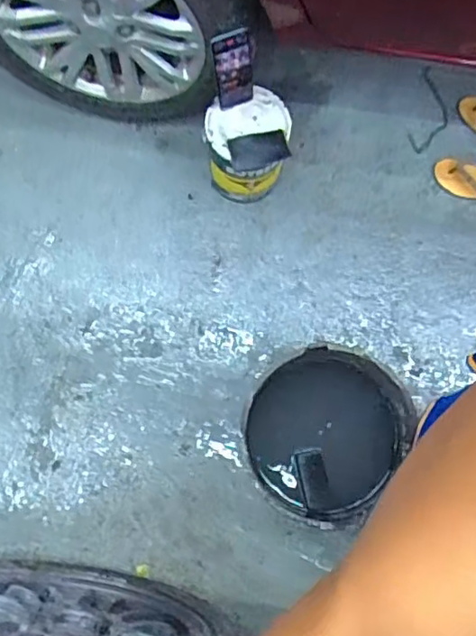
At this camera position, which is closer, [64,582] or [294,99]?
[64,582]

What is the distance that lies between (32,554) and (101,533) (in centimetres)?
14.1

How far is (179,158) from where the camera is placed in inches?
57.31

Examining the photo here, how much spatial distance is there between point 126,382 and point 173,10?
2.438ft

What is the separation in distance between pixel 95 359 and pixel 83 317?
9.9 centimetres

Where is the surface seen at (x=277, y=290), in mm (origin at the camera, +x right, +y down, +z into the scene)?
(89, -61, 1347)

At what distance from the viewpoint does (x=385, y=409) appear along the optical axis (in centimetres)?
105.8

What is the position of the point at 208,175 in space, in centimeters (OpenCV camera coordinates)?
(-7.0, -33.8, 141.6)

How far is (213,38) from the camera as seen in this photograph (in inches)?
43.12

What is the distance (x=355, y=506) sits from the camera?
1020 mm

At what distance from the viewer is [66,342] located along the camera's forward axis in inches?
51.57

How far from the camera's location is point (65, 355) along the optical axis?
51.37 inches

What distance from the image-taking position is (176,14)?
110.7 centimetres

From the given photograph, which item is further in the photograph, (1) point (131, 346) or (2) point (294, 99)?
(2) point (294, 99)

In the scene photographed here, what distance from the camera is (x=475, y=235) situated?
1.404m

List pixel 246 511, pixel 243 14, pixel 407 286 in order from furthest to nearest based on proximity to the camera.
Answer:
pixel 407 286
pixel 246 511
pixel 243 14

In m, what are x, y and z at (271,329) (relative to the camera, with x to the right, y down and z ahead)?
(0.075, 0.027, 1.323)

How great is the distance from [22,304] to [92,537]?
529mm

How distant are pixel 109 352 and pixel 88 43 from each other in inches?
25.29

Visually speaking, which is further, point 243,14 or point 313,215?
point 313,215

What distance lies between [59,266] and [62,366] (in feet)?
0.765

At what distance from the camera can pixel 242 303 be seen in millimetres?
1345

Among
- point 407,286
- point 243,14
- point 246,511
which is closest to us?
point 243,14
